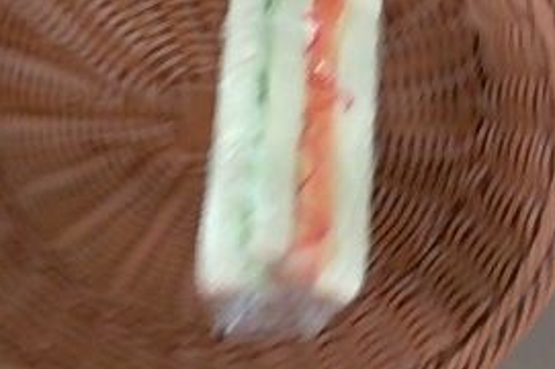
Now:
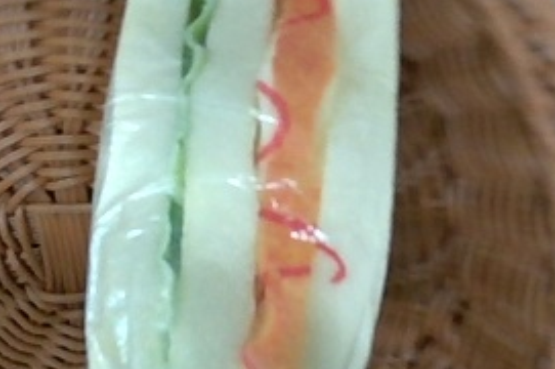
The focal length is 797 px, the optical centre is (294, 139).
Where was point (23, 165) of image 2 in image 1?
[175, 55]
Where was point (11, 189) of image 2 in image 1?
[165, 73]
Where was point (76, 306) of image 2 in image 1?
[202, 165]
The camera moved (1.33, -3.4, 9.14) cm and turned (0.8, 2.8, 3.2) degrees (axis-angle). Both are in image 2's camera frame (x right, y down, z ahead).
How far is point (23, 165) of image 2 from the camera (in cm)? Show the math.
In image 1: (175, 55)
Lens distortion: small
Corrected for the turn = (175, 55) rotated by (-0.8, -2.8, -3.2) degrees = (131, 73)
Disparity in x = 131 - 23 = 108 px
Pixels from centre = 131 - 294 = -163 px
Depth = (focal length × move right - pixels from centre × move ahead) / disparity = (797 × 1.33 - (-163) × 9.14) / 108 = (1060.01 - (-1489.82)) / 108 = 2549.83 / 108 = 23.6 cm
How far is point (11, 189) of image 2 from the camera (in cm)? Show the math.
In image 1: (165, 73)
Lens distortion: small
Corrected for the turn = (165, 73) rotated by (-0.8, -2.8, -3.2) degrees = (122, 92)
Disparity in x = 122 - 11 = 111 px
Pixels from centre = 122 - 294 = -172 px
Depth = (focal length × move right - pixels from centre × move ahead) / disparity = (797 × 1.33 - (-172) × 9.14) / 111 = (1060.01 - (-1572.08)) / 111 = 2632.09 / 111 = 23.7 cm
